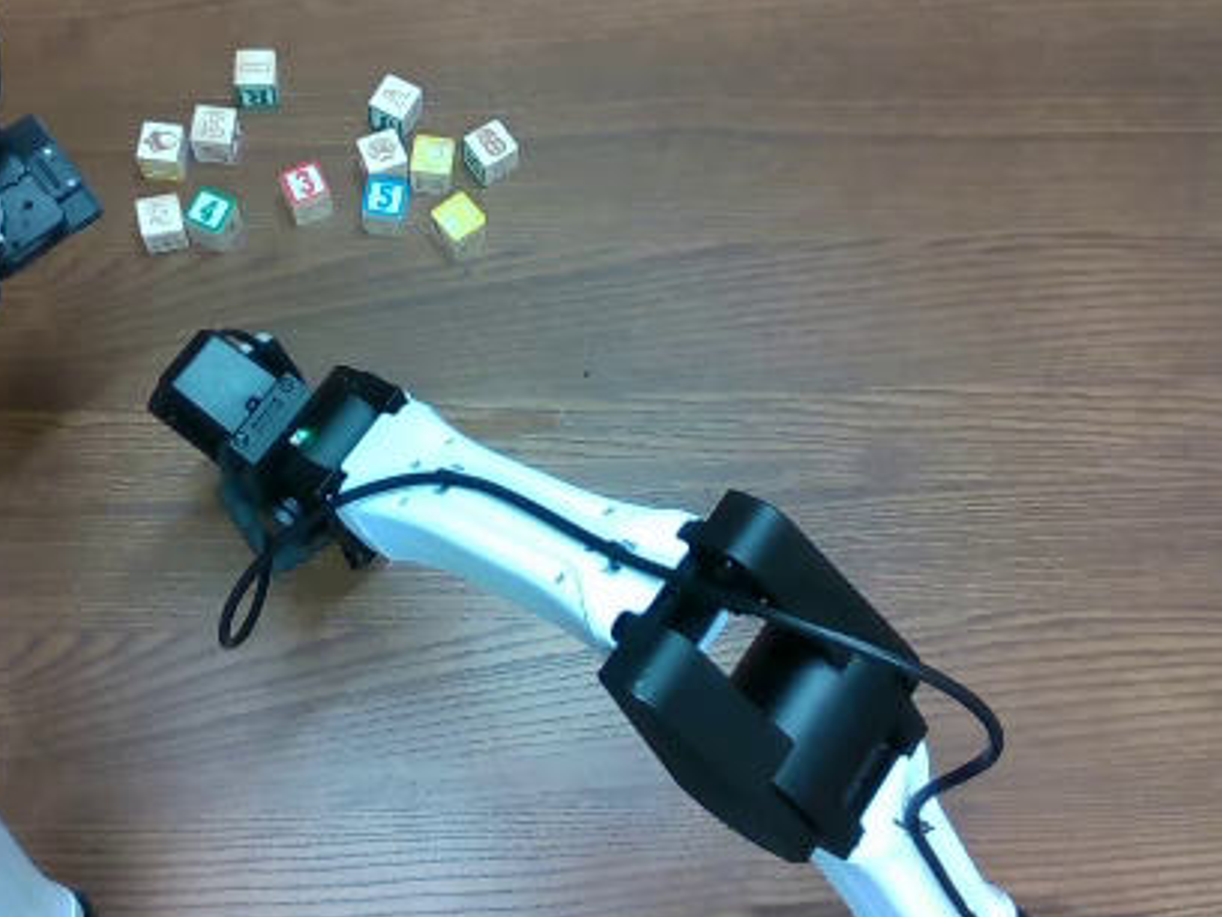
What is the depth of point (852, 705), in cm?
51.9
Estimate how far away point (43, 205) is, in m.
0.726
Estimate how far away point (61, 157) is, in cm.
75.0
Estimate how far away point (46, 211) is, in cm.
72.6
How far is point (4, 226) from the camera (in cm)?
71.4
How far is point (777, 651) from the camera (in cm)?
53.6
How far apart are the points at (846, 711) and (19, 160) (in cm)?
49.9
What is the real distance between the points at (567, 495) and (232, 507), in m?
0.312
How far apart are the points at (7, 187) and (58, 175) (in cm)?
3.3
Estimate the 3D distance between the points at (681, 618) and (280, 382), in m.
0.270
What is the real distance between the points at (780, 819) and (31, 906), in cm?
35.4
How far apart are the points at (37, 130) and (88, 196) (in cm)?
4.8
